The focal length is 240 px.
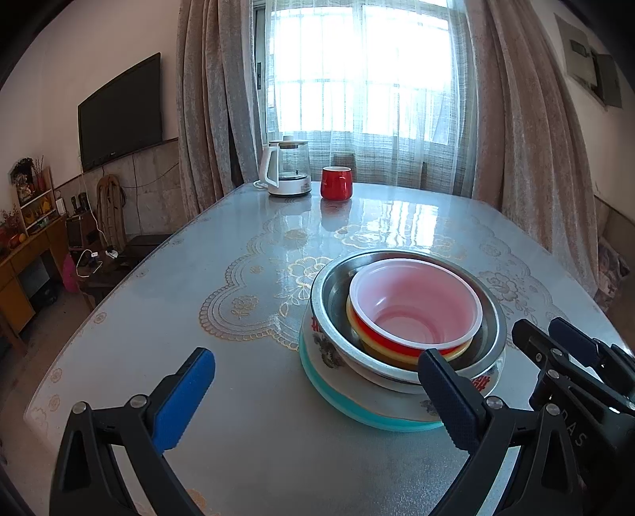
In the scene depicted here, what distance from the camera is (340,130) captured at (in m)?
0.99

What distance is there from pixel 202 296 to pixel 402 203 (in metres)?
0.59

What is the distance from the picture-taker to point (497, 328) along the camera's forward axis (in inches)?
6.28

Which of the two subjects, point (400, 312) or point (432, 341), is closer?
point (432, 341)

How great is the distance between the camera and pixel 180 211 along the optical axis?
1329mm

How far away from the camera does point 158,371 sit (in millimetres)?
201

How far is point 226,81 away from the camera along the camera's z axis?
76.3 cm

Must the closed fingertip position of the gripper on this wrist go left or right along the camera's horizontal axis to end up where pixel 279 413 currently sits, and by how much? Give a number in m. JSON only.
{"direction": "left", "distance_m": 0.030}

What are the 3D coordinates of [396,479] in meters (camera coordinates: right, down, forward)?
(0.060, 0.149, 0.126)

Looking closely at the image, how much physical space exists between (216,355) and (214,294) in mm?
107

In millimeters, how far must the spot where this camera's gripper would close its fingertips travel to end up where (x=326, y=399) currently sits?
76

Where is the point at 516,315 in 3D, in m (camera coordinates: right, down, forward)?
(0.294, 0.056, 0.261)

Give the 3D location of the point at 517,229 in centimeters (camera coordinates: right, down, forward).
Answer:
(63.2, -14.9, 55.6)

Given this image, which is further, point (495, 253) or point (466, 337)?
point (495, 253)

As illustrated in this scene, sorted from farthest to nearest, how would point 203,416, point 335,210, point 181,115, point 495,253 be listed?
point 181,115 > point 335,210 > point 495,253 > point 203,416

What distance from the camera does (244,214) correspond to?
22.34 inches

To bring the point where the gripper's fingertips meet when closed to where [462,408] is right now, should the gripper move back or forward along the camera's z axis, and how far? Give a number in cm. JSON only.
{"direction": "back", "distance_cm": 6.9}

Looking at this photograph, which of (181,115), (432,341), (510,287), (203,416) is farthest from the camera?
(181,115)

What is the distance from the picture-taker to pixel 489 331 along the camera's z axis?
0.538ft

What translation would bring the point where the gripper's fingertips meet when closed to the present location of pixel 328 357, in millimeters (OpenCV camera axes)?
(11, 29, 57)

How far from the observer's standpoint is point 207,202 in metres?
1.19

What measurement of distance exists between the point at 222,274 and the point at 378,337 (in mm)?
268

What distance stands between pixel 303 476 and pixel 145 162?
68.43 inches

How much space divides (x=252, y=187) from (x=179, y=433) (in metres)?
0.84

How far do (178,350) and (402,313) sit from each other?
24.2cm

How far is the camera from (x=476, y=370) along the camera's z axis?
0.13 meters

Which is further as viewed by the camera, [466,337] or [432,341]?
[432,341]
